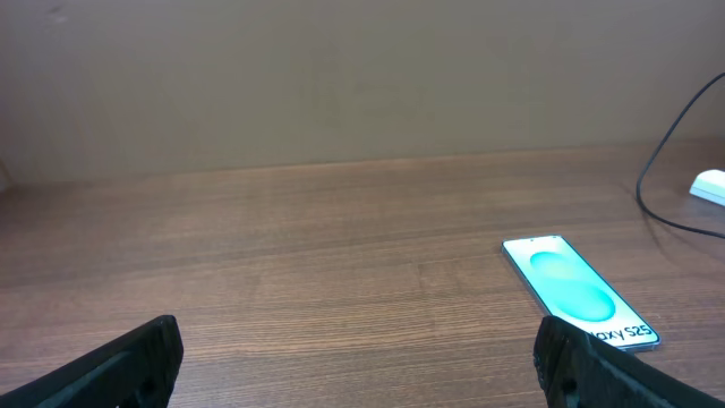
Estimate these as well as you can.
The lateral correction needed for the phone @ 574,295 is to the right.
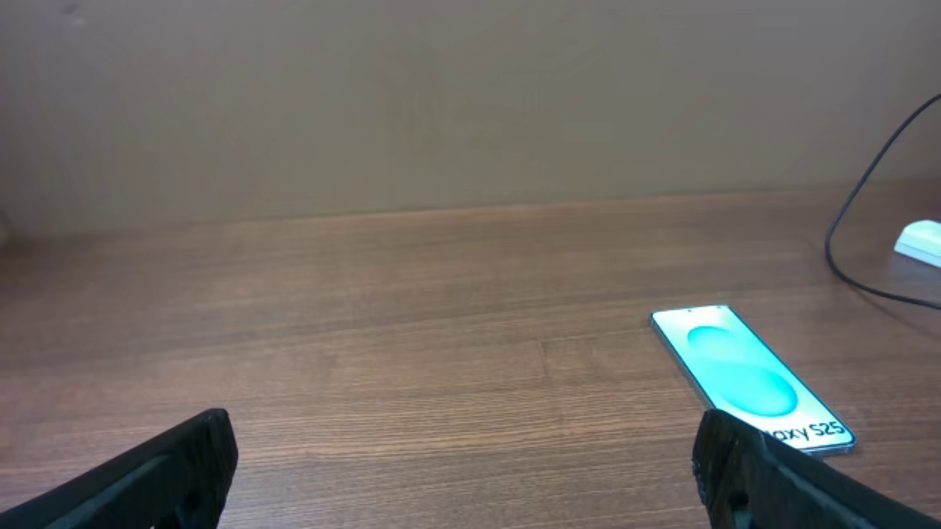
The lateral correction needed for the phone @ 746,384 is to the right.
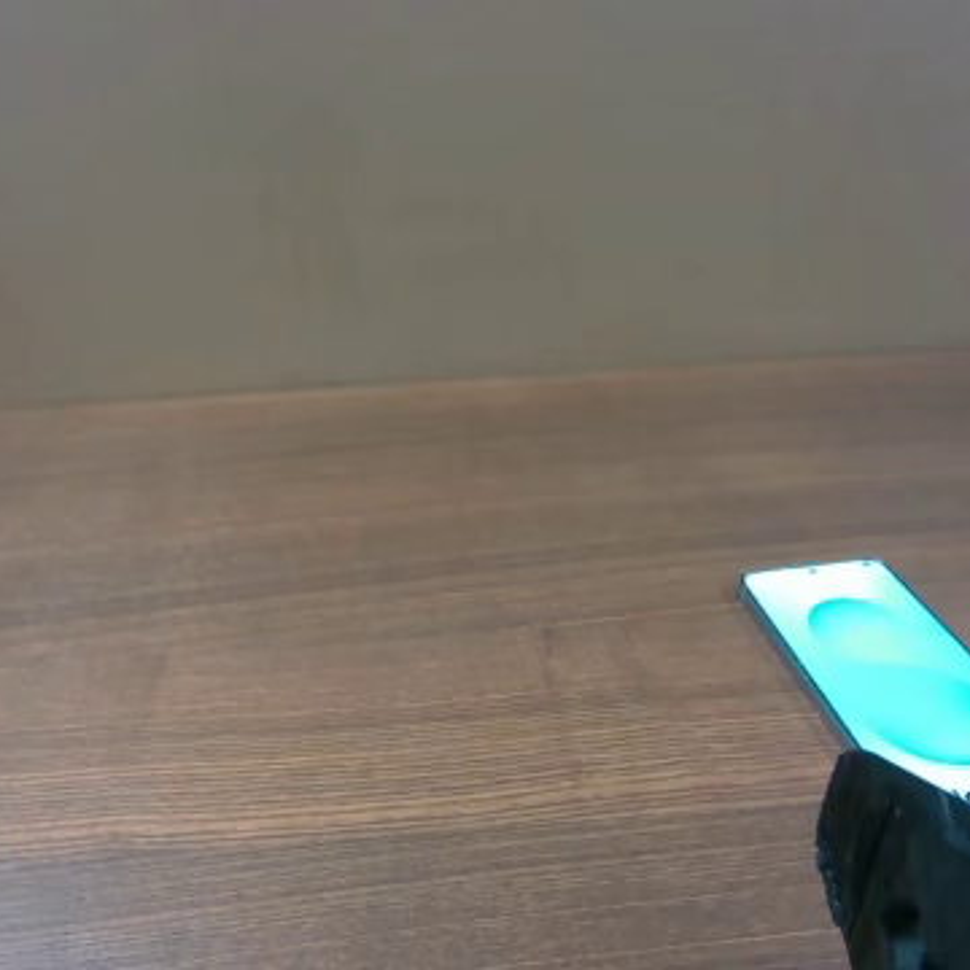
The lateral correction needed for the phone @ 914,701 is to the right.
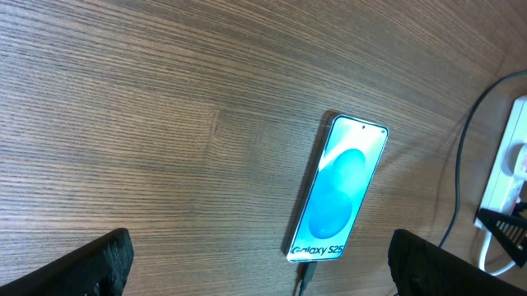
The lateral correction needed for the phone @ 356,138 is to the right.
